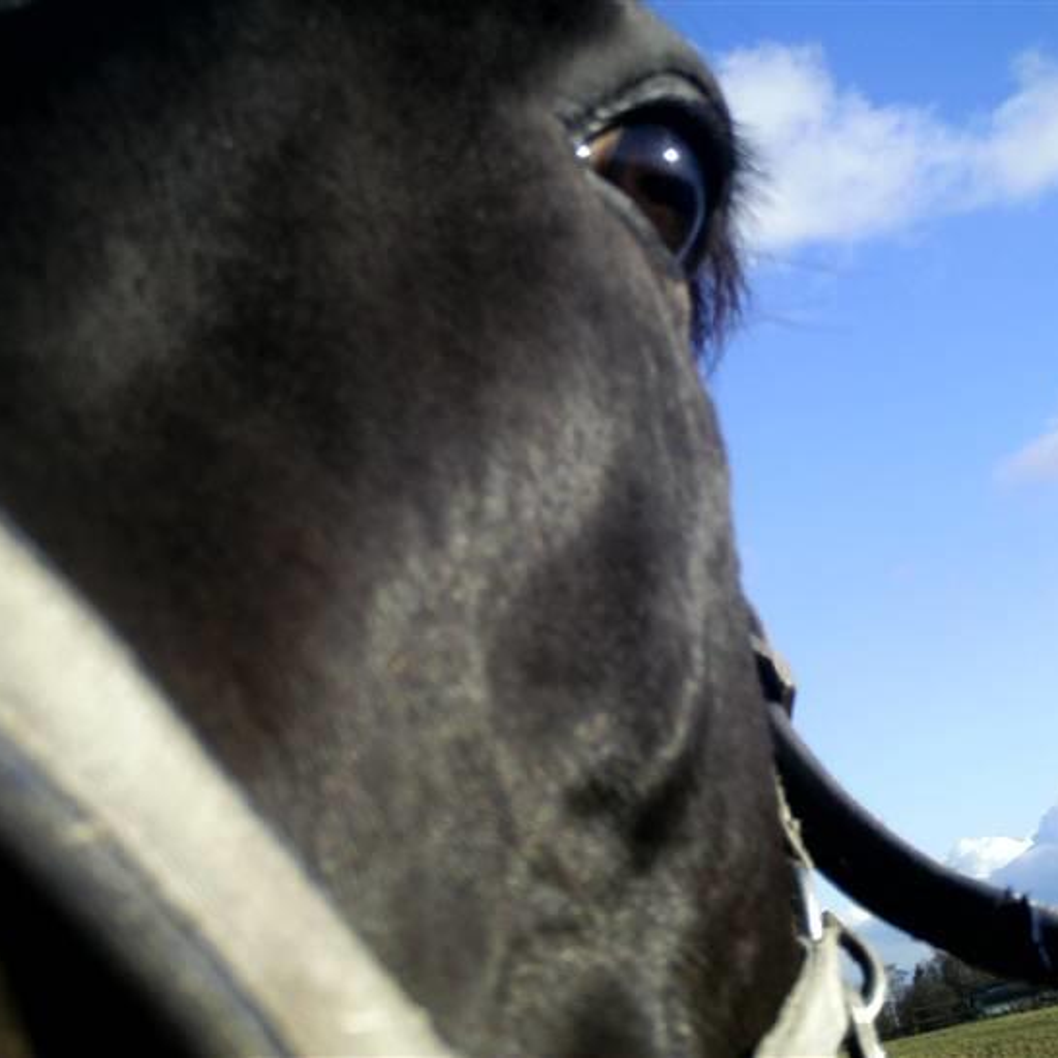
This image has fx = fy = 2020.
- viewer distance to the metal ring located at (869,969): 75 cm
